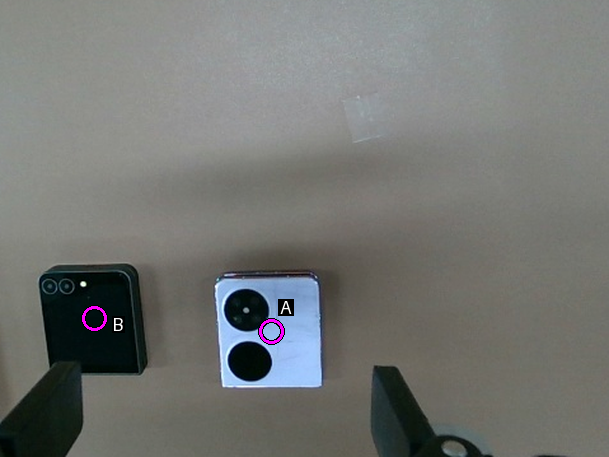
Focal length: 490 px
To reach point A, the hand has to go right.
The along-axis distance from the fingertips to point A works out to 18.3 cm.
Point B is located 23.1 cm from the end effector's fingertips.
